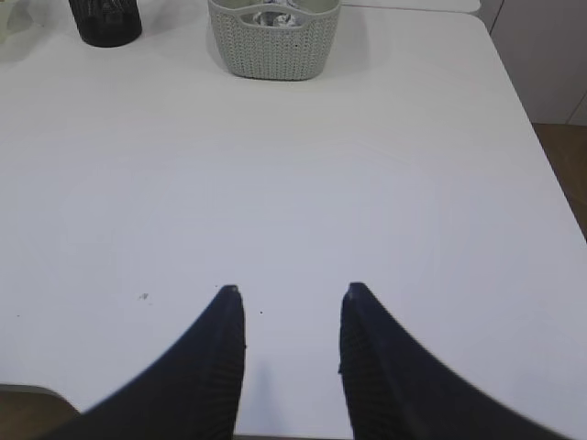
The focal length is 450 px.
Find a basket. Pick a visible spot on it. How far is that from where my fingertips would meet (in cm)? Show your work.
Where the fingertips would meet: pixel (290, 296), depth ≈ 12.1 cm
Basket: pixel (255, 50), depth ≈ 51.2 cm
Forward = object depth − fingertip depth = 51.2 − 12.1 = 39.1 cm
Right of the fingertips ≈ -4.4 cm
Down from the fingertips ≈ -19.7 cm
Total distance = √(forward² + right² + down²) = √(39.1² + (-4.4)² + (-19.7)²) = 44.0 cm
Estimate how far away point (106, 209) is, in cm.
41.5
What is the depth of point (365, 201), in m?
0.433
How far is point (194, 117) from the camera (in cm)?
50.1
